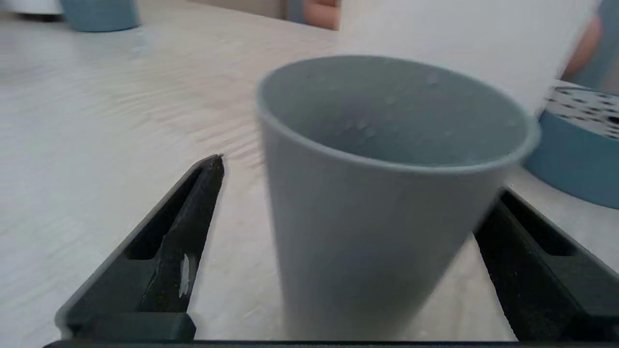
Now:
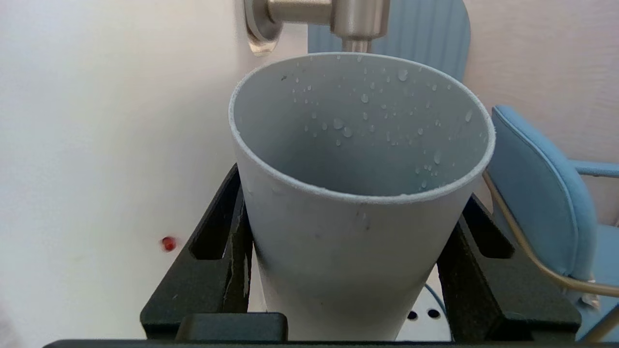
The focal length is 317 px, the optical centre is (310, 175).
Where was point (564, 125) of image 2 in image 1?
out of view
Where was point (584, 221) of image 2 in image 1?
out of view
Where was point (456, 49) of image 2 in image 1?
out of view
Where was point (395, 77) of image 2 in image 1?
moved
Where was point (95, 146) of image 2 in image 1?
out of view
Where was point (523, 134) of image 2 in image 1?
out of view
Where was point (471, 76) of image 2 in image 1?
out of view
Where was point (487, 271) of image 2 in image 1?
on the gripper
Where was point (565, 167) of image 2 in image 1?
out of view
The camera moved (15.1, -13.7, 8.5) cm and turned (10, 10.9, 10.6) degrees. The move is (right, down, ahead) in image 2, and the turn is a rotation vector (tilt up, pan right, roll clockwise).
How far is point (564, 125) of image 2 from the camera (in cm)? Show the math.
Match in image 1: out of view, so can't triangulate
Depth by eye ≈ 97.6 cm
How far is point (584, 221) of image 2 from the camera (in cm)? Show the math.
Match in image 1: out of view, so can't triangulate
Depth by eye ≈ 49.4 cm
